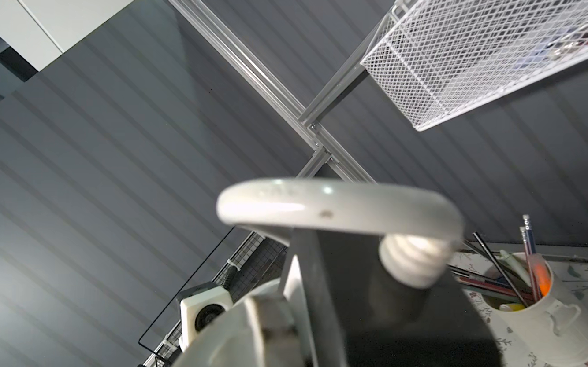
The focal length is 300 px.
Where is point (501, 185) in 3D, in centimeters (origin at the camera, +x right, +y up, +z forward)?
(36.4, -0.4, 49.9)

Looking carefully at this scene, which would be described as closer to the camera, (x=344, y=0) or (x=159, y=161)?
(x=344, y=0)

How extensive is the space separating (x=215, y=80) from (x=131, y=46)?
19.0 centimetres

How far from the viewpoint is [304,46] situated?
23.57 inches

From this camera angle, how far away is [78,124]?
656 millimetres

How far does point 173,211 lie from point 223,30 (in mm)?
425

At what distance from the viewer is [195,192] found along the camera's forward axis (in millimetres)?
699

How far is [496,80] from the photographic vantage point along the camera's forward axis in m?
0.25

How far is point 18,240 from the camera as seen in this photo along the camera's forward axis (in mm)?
601

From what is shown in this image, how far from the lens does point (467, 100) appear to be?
0.907 feet

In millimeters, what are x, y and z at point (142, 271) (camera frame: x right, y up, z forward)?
(-323, -177, 647)

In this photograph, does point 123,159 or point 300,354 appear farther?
point 123,159

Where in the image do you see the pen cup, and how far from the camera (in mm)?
(554, 324), 336 mm

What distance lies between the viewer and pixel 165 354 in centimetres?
62.3

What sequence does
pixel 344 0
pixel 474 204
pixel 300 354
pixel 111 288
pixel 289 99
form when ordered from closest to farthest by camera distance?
pixel 300 354, pixel 344 0, pixel 474 204, pixel 111 288, pixel 289 99

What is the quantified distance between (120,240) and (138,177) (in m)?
0.13

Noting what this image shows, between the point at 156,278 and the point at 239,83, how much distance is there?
0.47 m

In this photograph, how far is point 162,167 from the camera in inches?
27.09
